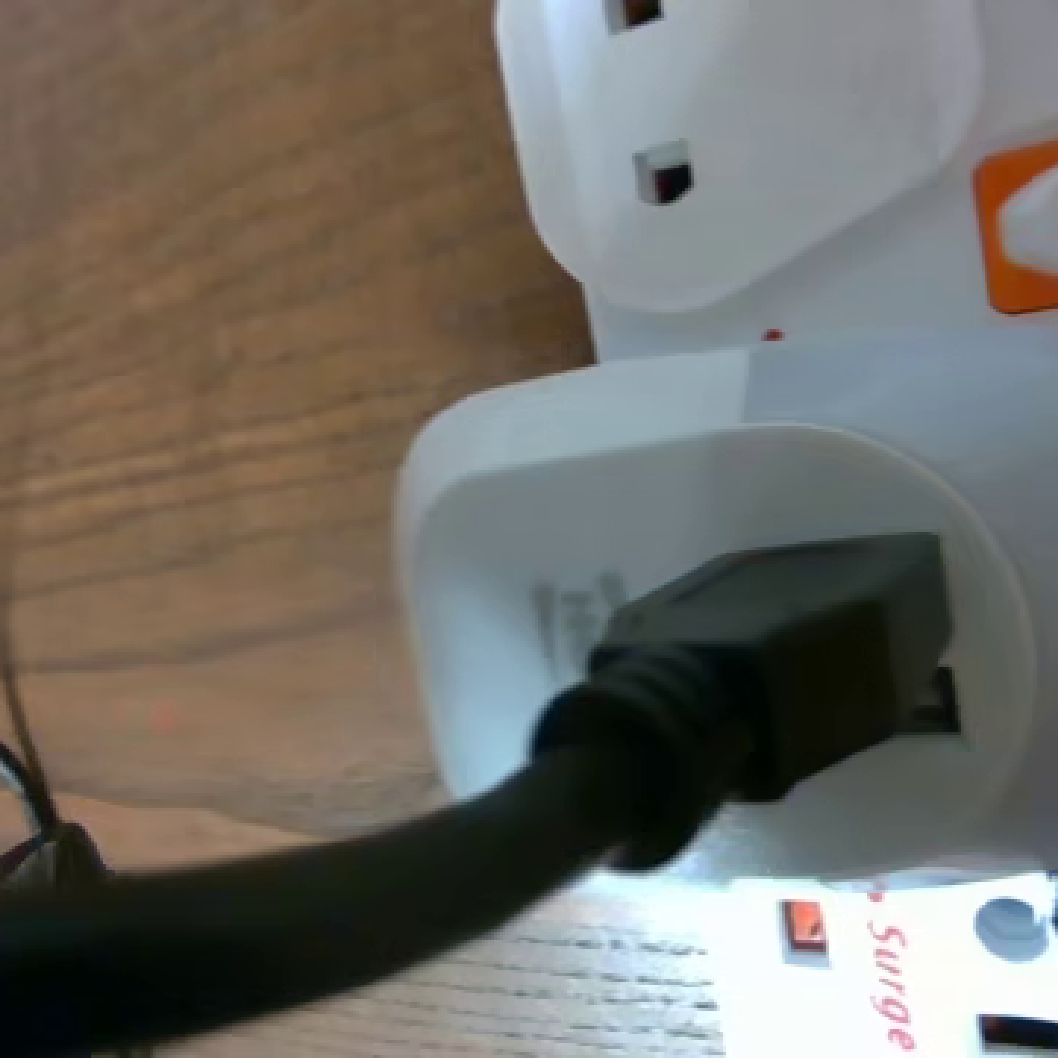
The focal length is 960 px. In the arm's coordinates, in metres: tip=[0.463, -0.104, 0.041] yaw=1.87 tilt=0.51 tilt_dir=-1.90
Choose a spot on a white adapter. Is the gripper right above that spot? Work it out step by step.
White adapter: pixel (615, 471)
Where the gripper would land: (697, 717)
Error right in the image ≈ 0.010 m (measured parallel to the ground, though from here the point appears left of the landing spot)
Error up in the image ≈ 0.041 m
Image right, in the arm's axes = (cos(yaw), sin(yaw)) = (cos(1.87), sin(1.87)) = (-0.295, 0.956)
Image up, in the arm's axes = (-sin(yaw), cos(yaw)) = (-0.956, -0.295)
Move = error right × image right + error up × image up = 0.010 × (-0.295, 0.956) + 0.041 × (-0.956, -0.295) = (-0.042, -0.003) m
Target = tip + move = (0.463, -0.104) + (-0.042, -0.003) = (0.421, -0.107) m
Length of the move = √((-0.042)² + (-0.003)²) = 0.042 m
Lined up (within 0.02 m)? 0.042 ≥ 0.02, so no
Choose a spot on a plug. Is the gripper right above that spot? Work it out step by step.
Plug: pixel (727, 121)
Where the gripper would land: (697, 717)
Error right in the image ≈ 0.011 m
Error up in the image ≈ 0.075 m
Image right, in the arm's axes = (cos(yaw), sin(yaw)) = (cos(1.87), sin(1.87)) = (-0.295, 0.956)
Image up, in the arm's axes = (-sin(yaw), cos(yaw)) = (-0.956, -0.295)
Move = error right × image right + error up × image up = 0.011 × (-0.295, 0.956) + 0.075 × (-0.956, -0.295) = (-0.075, -0.012) m
Target = tip + move = (0.463, -0.104) + (-0.075, -0.012) = (0.388, -0.116) m
Length of the move = √((-0.075)² + (-0.012)²) = 0.076 m
Lined up (within 0.02 m)? 0.076 ≥ 0.02, so no
